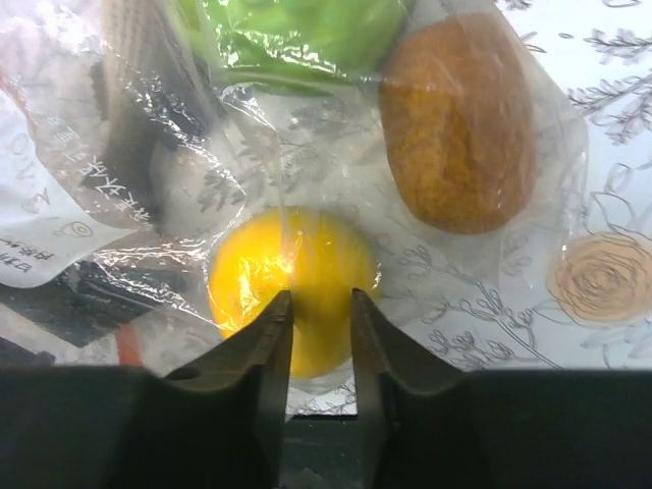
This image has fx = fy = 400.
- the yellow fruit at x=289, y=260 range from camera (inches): 6
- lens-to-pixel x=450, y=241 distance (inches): 7
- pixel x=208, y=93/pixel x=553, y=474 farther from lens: pixel x=208, y=93
